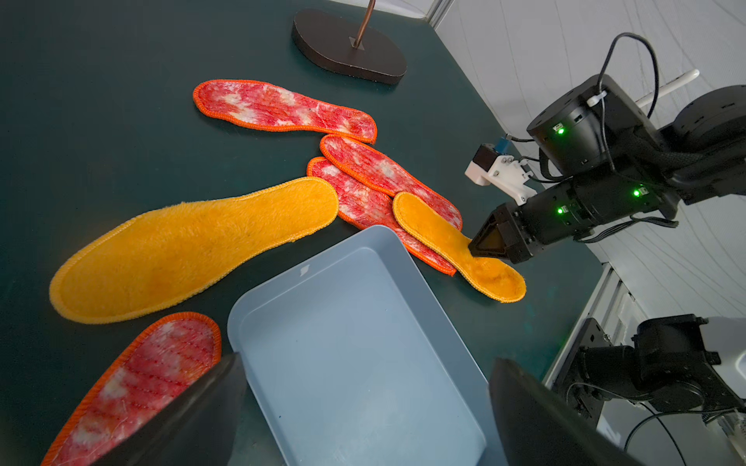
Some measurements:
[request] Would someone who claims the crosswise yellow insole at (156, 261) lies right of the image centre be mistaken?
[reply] yes
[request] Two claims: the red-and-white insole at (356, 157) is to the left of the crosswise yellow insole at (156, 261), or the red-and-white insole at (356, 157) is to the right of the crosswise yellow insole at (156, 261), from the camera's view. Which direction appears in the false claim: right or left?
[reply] left
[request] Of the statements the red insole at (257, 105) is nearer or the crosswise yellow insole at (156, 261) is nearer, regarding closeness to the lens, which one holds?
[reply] the crosswise yellow insole is nearer
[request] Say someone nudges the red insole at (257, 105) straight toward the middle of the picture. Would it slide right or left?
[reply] right
